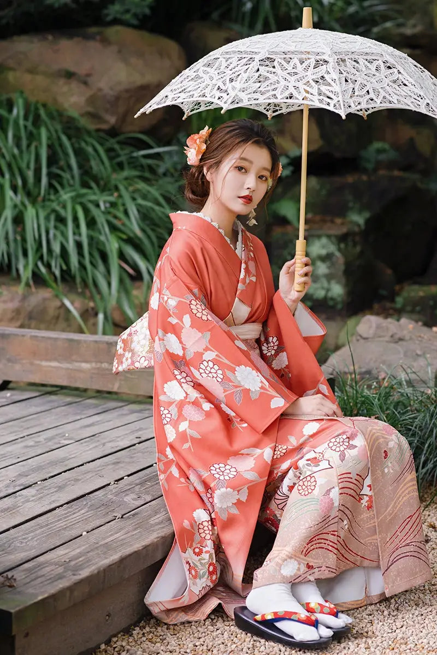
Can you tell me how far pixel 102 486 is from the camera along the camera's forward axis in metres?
2.77

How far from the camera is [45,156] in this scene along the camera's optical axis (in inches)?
206

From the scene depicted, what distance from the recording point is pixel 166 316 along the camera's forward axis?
8.38ft

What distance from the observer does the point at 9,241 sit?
4.96 m

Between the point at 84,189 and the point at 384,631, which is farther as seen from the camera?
the point at 84,189

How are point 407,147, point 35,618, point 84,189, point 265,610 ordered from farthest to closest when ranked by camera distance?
point 407,147 > point 84,189 > point 265,610 > point 35,618

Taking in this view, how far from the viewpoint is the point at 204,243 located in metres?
2.64

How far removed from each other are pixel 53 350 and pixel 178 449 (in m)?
1.56

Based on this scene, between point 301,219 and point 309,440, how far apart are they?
2.38 feet

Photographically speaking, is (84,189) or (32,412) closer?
(32,412)

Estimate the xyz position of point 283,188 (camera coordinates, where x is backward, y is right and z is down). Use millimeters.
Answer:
(-6086, 497, -1058)

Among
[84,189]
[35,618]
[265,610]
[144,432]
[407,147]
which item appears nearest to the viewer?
[35,618]

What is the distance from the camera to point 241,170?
2.62 metres

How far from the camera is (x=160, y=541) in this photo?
95.3 inches

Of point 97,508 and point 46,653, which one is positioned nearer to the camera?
point 46,653

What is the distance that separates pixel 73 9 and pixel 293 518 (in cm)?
522

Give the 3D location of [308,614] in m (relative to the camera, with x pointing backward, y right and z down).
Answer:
(-2.27, 0.26, 0.82)

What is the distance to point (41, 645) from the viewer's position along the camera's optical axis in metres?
2.04

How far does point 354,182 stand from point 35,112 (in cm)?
241

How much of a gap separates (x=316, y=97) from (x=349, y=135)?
4008 millimetres

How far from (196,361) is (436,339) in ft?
9.96

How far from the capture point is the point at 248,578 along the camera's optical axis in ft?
8.88

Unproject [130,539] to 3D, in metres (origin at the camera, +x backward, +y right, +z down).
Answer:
(-2.38, -0.26, 0.63)
